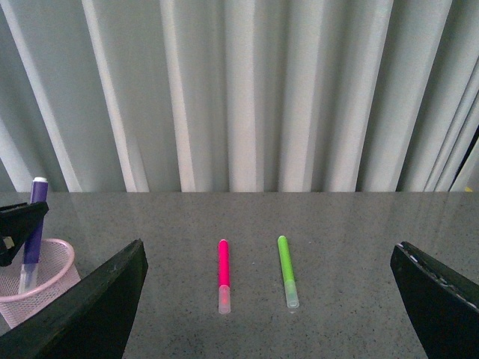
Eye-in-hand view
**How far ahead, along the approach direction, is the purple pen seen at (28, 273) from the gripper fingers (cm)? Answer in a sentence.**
Counting only the direction the gripper points, the purple pen seen at (28, 273) is ahead of the jaw tips by 16.5 centimeters.

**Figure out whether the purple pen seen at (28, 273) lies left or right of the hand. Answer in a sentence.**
For alignment with the purple pen seen at (28, 273), the direction of travel is left.

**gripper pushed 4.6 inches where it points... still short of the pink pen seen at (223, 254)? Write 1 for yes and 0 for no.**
1

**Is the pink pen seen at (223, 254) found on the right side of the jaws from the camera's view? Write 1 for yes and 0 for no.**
0

